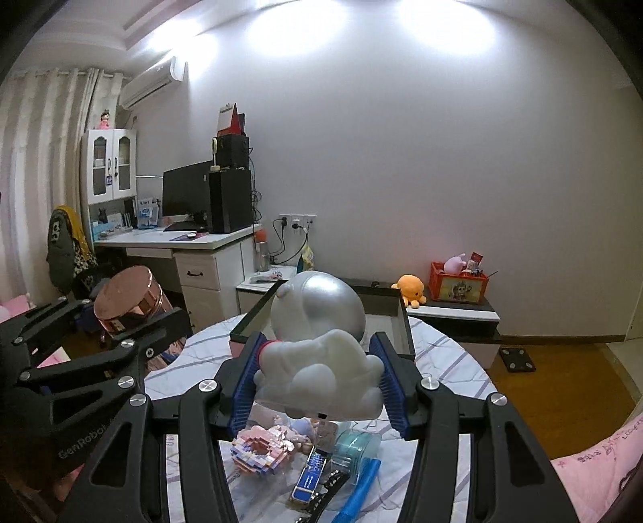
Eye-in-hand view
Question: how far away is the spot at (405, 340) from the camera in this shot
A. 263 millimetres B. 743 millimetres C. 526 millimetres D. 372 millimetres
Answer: D

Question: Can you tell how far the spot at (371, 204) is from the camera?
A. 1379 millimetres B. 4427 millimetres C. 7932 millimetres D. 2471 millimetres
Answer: A

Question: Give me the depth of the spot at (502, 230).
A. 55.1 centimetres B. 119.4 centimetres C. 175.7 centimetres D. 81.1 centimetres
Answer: B

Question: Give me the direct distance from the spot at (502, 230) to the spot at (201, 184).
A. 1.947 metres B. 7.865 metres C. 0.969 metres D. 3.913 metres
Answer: A

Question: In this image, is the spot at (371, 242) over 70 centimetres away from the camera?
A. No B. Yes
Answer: B

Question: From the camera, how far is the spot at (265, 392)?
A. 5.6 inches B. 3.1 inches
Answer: B

